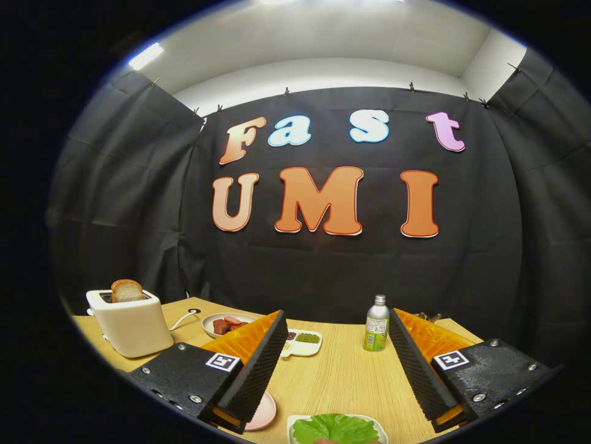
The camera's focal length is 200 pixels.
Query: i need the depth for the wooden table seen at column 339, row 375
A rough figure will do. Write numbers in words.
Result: thirty-one centimetres
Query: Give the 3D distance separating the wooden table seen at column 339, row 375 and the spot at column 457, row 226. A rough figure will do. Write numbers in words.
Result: seventy-seven centimetres
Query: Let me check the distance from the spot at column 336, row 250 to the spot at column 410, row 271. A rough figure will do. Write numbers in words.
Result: thirty-two centimetres
